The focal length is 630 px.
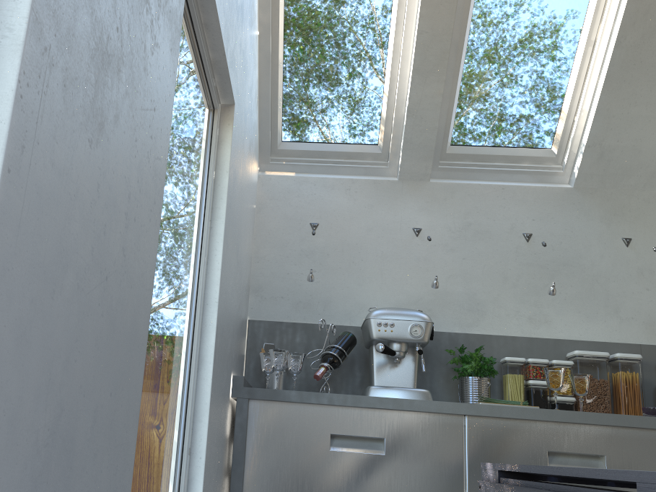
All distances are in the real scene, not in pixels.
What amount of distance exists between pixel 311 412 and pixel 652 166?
2385mm

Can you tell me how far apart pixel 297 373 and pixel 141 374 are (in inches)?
70.4

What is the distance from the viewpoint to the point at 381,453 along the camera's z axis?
2772mm

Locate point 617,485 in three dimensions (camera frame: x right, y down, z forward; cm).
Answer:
(58, 49, 134)

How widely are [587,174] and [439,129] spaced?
0.86 metres

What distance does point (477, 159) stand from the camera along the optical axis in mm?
3873

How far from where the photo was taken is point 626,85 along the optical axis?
3.54m

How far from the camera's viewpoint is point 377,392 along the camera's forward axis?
3.00m

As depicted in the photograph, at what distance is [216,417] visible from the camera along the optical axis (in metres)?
2.37

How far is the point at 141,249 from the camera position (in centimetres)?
121

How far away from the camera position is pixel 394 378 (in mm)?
3192

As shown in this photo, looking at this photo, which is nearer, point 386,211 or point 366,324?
point 366,324

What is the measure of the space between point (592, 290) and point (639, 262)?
0.31 meters

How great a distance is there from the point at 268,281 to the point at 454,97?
4.80 ft

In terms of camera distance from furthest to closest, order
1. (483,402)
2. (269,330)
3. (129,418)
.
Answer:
1. (269,330)
2. (483,402)
3. (129,418)

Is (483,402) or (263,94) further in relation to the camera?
(263,94)

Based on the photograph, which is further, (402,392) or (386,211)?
(386,211)

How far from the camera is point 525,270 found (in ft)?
11.9

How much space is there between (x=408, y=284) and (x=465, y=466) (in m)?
1.11

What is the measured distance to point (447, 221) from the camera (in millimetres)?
3714

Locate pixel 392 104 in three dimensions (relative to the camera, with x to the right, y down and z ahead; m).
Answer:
(0.36, -0.79, 3.71)

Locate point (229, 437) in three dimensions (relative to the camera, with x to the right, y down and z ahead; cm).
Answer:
(-46, 89, 285)

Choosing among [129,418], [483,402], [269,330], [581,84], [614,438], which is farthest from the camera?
[581,84]
